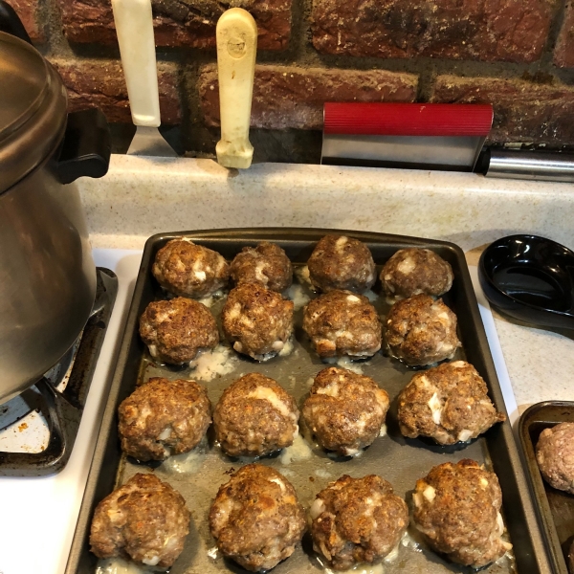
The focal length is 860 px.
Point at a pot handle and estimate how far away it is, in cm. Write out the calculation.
Pixel: (84, 146)
Opposite edges: (70, 183), (96, 108)
Apparent size = sqrt((96 - 70)**2 + (183 - 108)**2) = 79 px
True size ~ 5.4 cm
Distance = focal length * true size / apparent size = 860 * 5.4 / 79 = 58.8 cm
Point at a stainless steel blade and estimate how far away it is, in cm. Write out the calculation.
Pixel: (150, 143)
Opposite edges: (133, 139), (176, 153)
Apparent size = sqrt((176 - 133)**2 + (153 - 139)**2) = 45 px
True size ~ 4.0 cm
Distance = focal length * true size / apparent size = 860 * 4.0 / 45 = 76.4 cm
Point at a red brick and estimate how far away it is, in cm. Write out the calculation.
Pixel: (305, 94)
Opposite edges: (202, 101), (416, 84)
Apparent size = sqrt((416 - 202)**2 + (101 - 84)**2) = 215 px
True size ~ 18.7 cm
Distance = focal length * true size / apparent size = 860 * 18.7 / 215 = 74.8 cm
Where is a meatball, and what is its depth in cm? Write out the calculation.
Pixel: (447, 405)
Opposite edges: (398, 408), (491, 402)
Apparent size = sqrt((491 - 398)**2 + (408 - 402)**2) = 93 px
True size ~ 7.2 cm
Distance = focal length * true size / apparent size = 860 * 7.2 / 93 = 66.6 cm
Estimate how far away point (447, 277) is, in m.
0.751
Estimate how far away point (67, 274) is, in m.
0.621
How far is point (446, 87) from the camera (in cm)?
74.7
